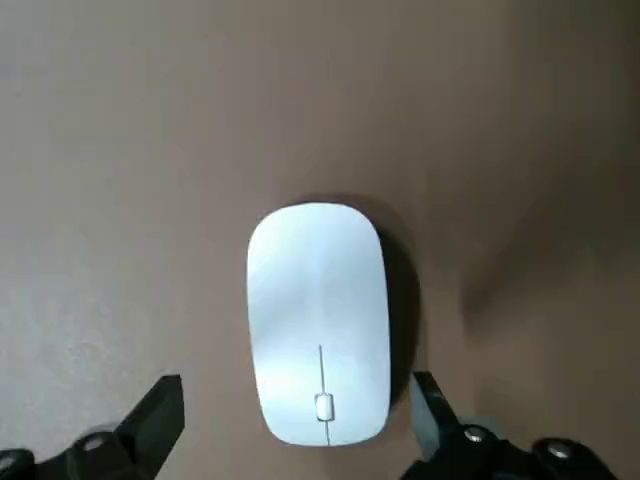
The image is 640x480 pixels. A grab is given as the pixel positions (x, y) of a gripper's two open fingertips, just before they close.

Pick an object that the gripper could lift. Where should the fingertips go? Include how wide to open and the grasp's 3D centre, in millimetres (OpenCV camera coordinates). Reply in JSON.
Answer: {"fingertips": [[231, 326], [410, 318]], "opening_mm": 81, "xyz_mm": [0, 37, 176]}

